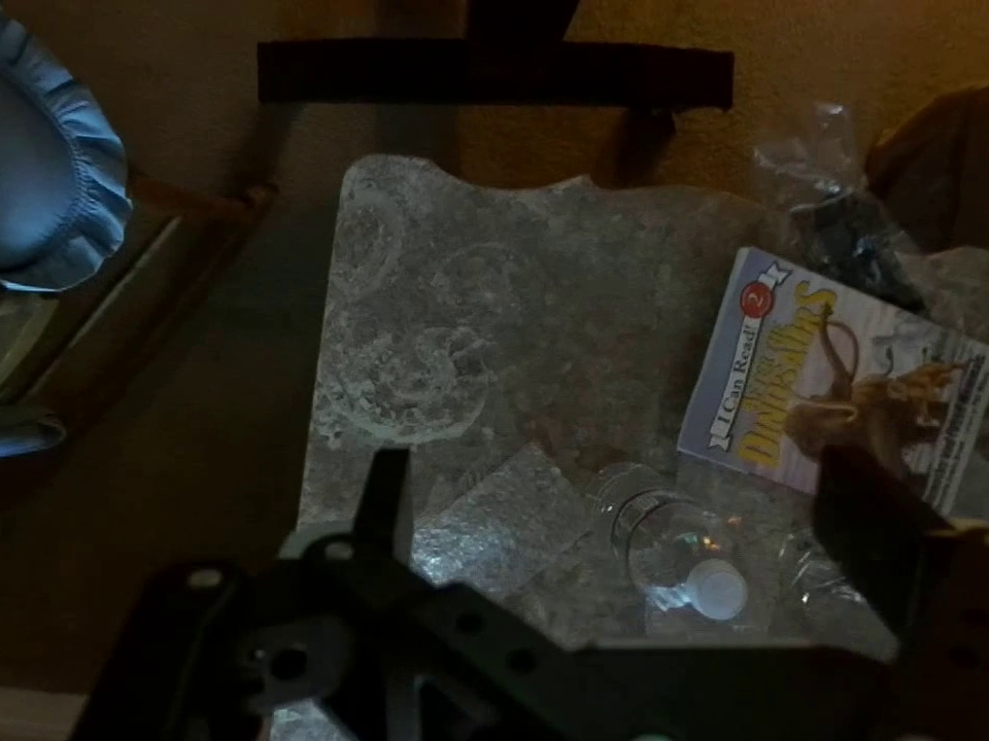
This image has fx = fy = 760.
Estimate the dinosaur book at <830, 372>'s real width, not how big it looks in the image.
I'd estimate 14.9 cm.
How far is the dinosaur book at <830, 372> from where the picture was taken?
About 55.0 cm from the camera.
